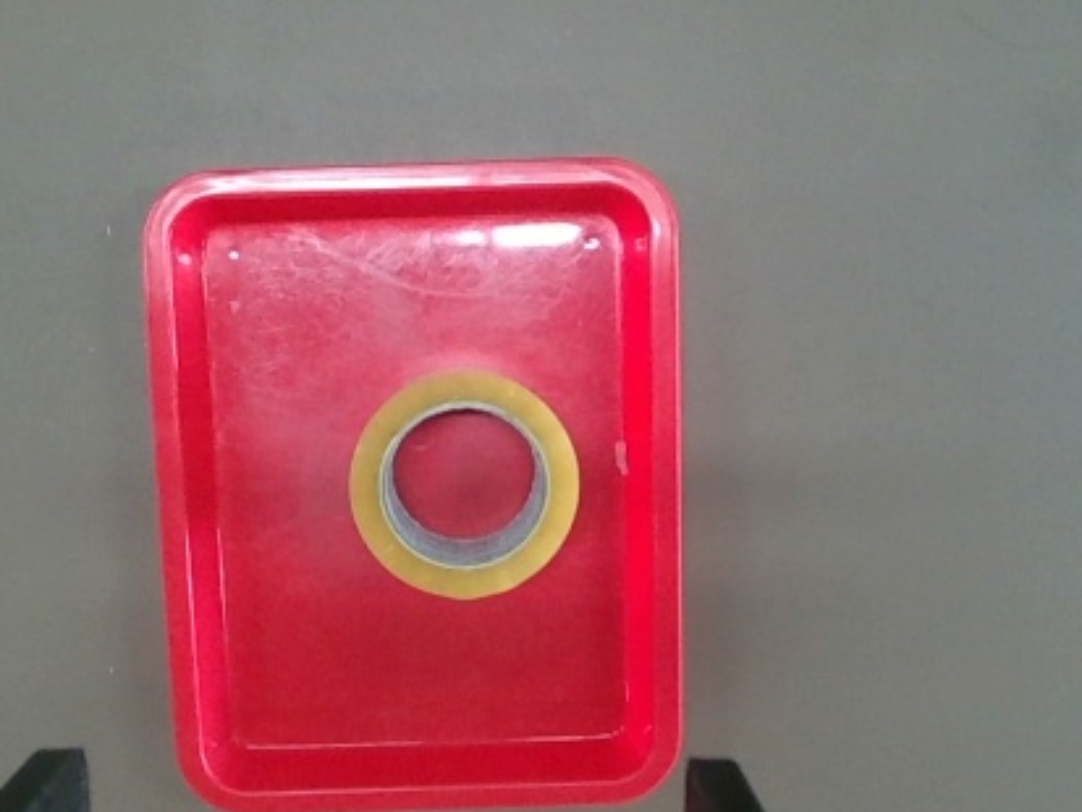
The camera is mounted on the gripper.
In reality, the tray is 26.5 centimetres wide.
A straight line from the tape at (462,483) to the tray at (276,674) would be 14.8 centimetres long.
